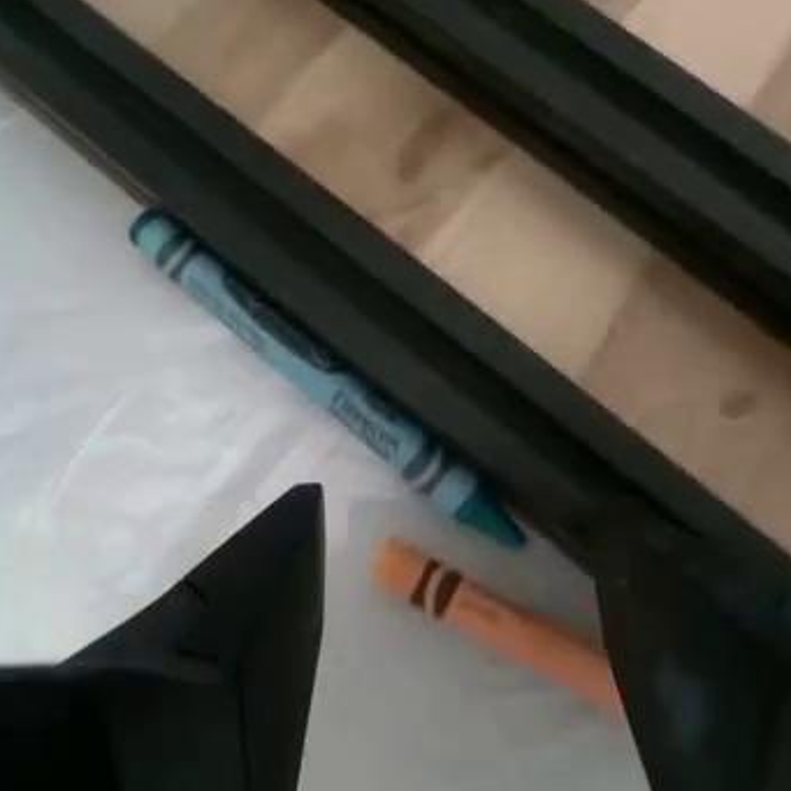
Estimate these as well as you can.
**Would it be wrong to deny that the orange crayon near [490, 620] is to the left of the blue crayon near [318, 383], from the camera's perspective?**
no

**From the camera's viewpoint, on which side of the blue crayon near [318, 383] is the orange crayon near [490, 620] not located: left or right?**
left

